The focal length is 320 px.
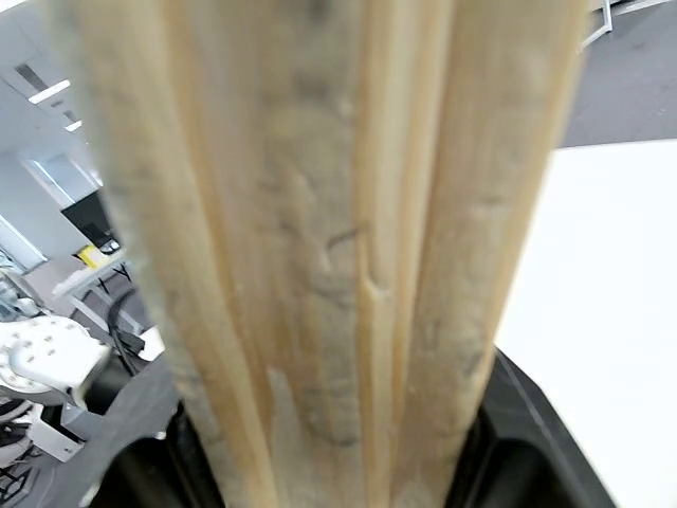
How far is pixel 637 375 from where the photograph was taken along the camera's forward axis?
0.20 metres

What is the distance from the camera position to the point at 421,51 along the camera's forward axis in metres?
0.04

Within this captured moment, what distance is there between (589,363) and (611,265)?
10.3cm

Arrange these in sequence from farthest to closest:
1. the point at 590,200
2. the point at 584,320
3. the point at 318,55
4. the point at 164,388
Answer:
the point at 590,200, the point at 584,320, the point at 164,388, the point at 318,55

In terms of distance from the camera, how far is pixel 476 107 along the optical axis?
0.04m

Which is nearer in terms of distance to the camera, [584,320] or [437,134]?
[437,134]

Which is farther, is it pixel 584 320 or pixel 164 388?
pixel 584 320

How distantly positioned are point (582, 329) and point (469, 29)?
0.27 metres

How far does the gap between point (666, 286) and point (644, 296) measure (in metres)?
0.02

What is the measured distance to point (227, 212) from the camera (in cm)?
4.2

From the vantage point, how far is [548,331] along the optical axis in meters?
0.25

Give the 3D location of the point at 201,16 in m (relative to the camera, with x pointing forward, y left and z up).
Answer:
(0.034, 0.014, 0.028)

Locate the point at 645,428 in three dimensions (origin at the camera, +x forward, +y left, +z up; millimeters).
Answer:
(175, -173, -85)

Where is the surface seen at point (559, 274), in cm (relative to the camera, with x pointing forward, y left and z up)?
(28.6, -20.0, 0.0)

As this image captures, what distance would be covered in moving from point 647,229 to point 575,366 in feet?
0.52

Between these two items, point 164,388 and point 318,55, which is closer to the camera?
point 318,55

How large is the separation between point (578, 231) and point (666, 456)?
21.6 cm

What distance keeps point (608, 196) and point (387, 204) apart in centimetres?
40.7

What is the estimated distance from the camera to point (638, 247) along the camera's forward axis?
269 millimetres

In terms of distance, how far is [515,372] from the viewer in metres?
0.06

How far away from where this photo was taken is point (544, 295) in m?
0.28

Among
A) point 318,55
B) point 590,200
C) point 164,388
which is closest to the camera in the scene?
point 318,55

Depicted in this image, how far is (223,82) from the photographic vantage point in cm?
3.6
